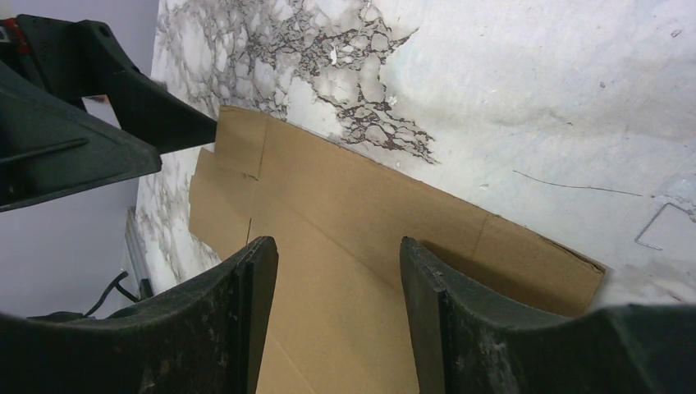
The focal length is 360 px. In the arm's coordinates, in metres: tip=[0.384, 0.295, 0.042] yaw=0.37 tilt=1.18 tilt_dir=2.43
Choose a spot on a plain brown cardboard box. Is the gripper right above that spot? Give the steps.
Plain brown cardboard box: at (283, 186)
Where the gripper would land: (381, 242)
Error right in the picture ≈ -0.084 m
Error up in the picture ≈ 0.034 m
Picture right, in the arm's axes = (cos(yaw), sin(yaw)) = (cos(0.37), sin(0.37)) = (0.932, 0.362)
Picture up, in the arm's axes = (-sin(yaw), cos(yaw)) = (-0.362, 0.932)
Move = error right * picture right + error up * picture up = -0.084 * (0.932, 0.362) + 0.034 * (-0.362, 0.932) = (-0.091, 0.001) m
Goal = tip + move = (0.384, 0.295) + (-0.091, 0.001) = (0.293, 0.296) m
Length of the move = sqrt((-0.091)^2 + 0.001^2) = 0.091 m
Lined up (within 0.02 m)? 0.091 >= 0.02, so no
